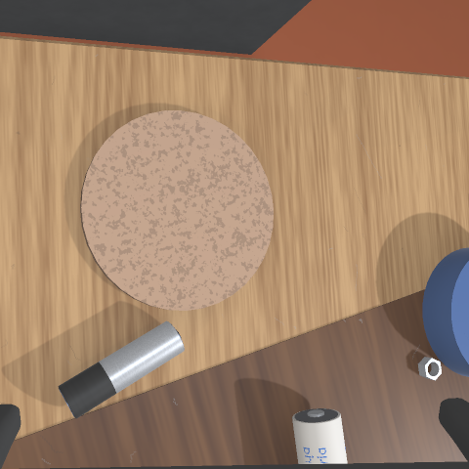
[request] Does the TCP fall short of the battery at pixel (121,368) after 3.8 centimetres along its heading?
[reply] yep
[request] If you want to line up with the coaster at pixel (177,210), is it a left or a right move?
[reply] left
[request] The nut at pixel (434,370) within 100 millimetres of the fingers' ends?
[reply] nope
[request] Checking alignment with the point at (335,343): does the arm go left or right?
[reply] right
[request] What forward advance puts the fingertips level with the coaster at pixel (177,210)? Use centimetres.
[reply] about 12.5 centimetres
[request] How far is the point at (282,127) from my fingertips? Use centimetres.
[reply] about 17.0 centimetres
